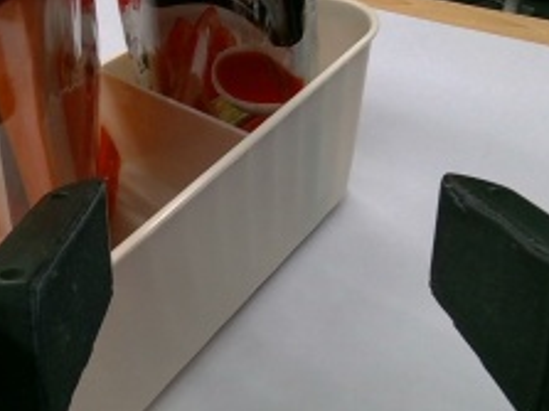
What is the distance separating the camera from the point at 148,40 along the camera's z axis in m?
0.244

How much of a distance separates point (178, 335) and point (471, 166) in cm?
17.9

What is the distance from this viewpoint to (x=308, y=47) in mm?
178

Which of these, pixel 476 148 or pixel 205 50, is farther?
pixel 476 148

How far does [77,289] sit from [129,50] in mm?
222

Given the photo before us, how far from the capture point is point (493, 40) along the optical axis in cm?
36.8

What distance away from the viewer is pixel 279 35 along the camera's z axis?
17.4cm

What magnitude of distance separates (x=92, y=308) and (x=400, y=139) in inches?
9.55

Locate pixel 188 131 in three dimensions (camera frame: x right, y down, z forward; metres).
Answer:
(-0.037, -0.032, 0.227)

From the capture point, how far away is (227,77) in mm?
208

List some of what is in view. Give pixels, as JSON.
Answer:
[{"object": "red bag", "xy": [20, 28]}]

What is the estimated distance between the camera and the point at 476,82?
1.102 feet

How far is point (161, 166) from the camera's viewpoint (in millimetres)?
257

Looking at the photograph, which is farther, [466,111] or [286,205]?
[466,111]

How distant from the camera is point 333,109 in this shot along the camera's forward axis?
20.1 centimetres

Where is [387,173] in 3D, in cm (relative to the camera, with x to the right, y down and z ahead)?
(5.8, -1.7, 28.2)

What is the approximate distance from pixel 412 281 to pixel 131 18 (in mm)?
180

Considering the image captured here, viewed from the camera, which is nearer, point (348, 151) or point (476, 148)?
point (348, 151)
